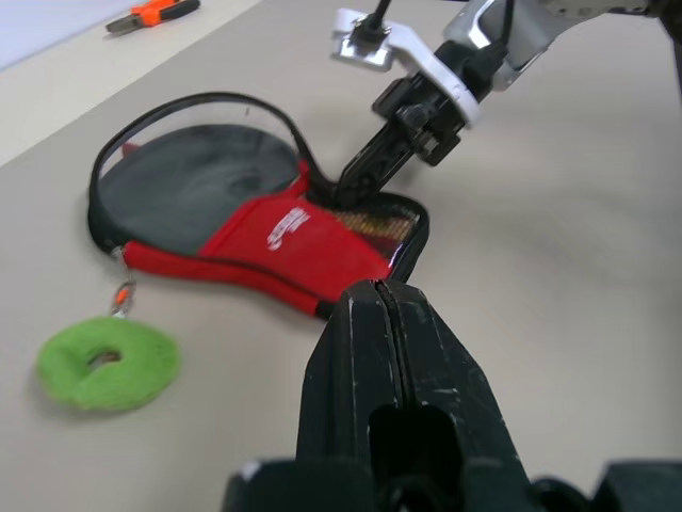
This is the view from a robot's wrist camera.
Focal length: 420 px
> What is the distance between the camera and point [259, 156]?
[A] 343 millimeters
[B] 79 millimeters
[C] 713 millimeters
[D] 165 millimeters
A
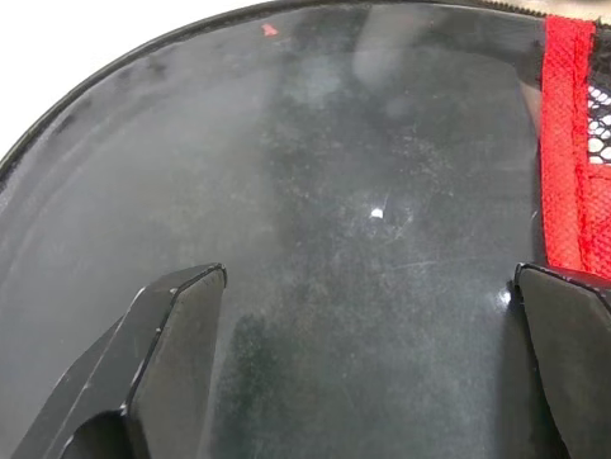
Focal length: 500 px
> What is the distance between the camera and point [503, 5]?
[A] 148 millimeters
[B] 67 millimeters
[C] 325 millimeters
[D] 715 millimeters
A
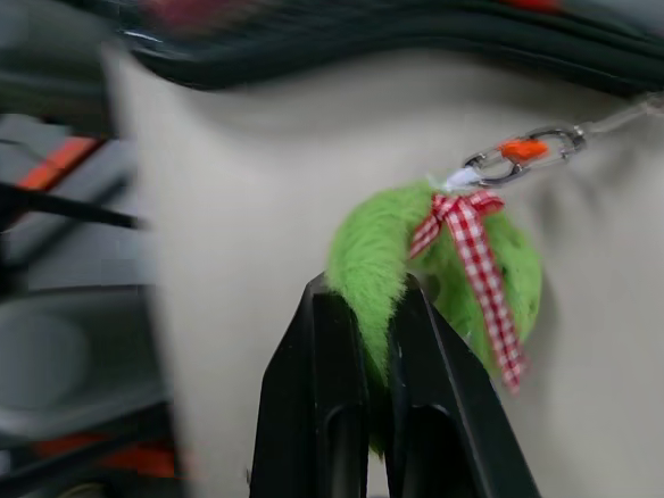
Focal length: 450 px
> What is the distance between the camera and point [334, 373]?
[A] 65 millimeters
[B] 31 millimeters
A
